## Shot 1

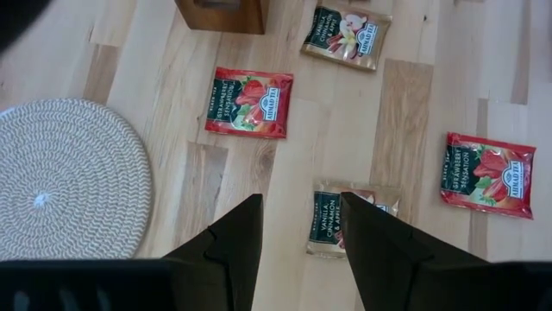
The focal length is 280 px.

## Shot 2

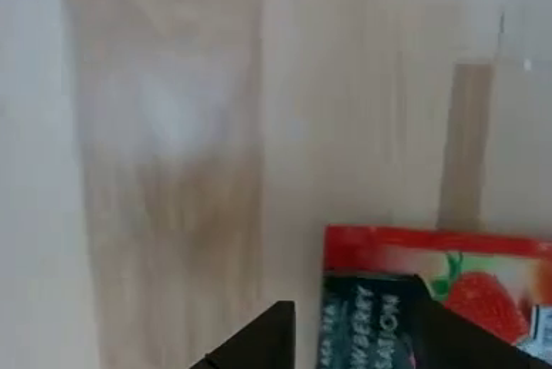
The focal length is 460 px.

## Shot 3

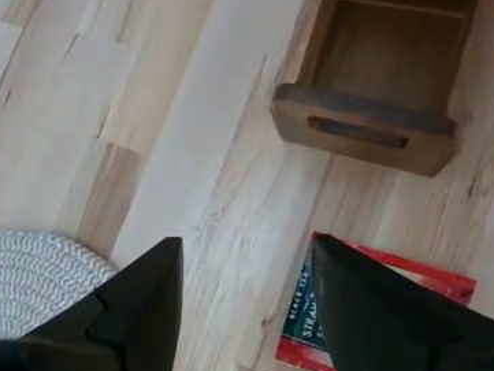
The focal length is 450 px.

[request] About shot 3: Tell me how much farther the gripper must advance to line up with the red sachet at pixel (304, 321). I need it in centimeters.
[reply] Only counting the approach direction, the red sachet at pixel (304, 321) is forward of the fingertip plane by 8 centimetres.
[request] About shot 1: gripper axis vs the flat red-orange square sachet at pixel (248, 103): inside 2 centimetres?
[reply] No.
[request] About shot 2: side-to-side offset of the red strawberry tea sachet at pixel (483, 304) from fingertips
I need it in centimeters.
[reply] To be in line with the red strawberry tea sachet at pixel (483, 304), the fingertips should slide 3 centimetres to the right.
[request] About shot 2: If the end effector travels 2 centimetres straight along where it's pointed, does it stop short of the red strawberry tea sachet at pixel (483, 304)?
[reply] No.
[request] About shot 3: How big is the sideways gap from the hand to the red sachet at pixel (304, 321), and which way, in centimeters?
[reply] In the left-right direction, the red sachet at pixel (304, 321) is displaced from the claw by 4 centimetres to the right.
